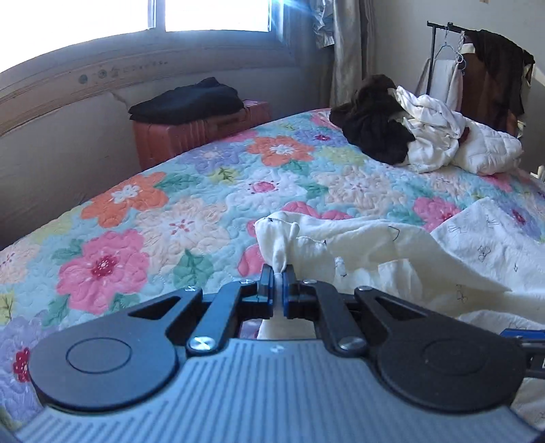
1. From pixel 413,177, how far is the orange suitcase located at 200,133?
21.5 inches
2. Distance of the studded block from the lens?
This photo doesn't show any studded block.
3. depth from camera for pixel 236,79
40.0 inches
